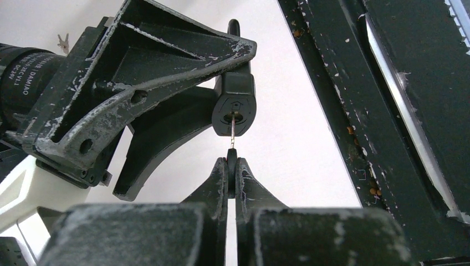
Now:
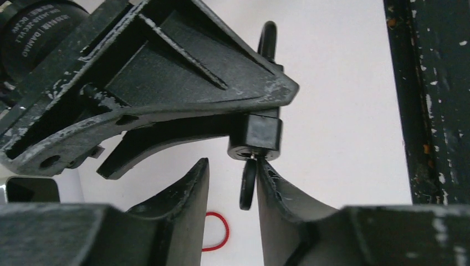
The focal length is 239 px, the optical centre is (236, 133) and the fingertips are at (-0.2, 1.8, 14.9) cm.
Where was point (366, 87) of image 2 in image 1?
[290, 88]
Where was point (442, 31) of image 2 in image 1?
[330, 33]
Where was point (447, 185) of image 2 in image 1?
[370, 156]
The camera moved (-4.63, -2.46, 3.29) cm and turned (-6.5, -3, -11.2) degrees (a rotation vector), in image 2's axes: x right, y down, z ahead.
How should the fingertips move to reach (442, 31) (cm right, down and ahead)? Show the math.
Same point in image 1: (330, 33)
Lens distortion: small
With the camera's turn undone = (330, 33) rotated by (6.5, 3, 11.2) degrees = (372, 20)
Shift in x = 372 - 442 = -70 px
Pixels from centre = 372 - 236 = 136 px
Depth = (focal length × move right - pixels from centre × move ahead) / shift = (239 × (-4.63) - 136 × 3.29) / (-70) = (-1106.57 - 447.44) / (-70) = -1554.01 / (-70) = 22.2 cm
Right of the camera ≈ 19.3 cm
Down from the camera ≈ -9.7 cm
From the fingertips = (right, down, depth) - fingertips = (19.3, -9.7, 22.2) - (-0.2, 1.8, 14.9) = (19.5, -11.5, 7.3) cm
Would closing now pinch that exact spot? no
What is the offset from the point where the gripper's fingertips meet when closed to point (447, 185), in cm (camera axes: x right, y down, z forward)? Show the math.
Same point in image 1: (370, 156)
Lens distortion: small
With the camera's turn undone = (370, 156) rotated by (6.5, 3, 11.2) degrees = (381, 157)
Shift in x = 381 - 447 = -66 px
Pixels from centre = 381 - 236 = 145 px
Depth = (focal length × move right - pixels from centre × move ahead) / shift = (239 × (-4.63) - 145 × 3.29) / (-66) = (-1106.57 - 477.05) / (-66) = -1583.62 / (-66) = 24.0 cm
Right of the camera ≈ 21.4 cm
Down from the camera ≈ 5.3 cm
From the fingertips = (right, down, depth) - fingertips = (21.4, 5.3, 24.0) - (-0.2, 1.8, 14.9) = (21.6, 3.5, 9.1) cm
Would closing now pinch that exact spot? no
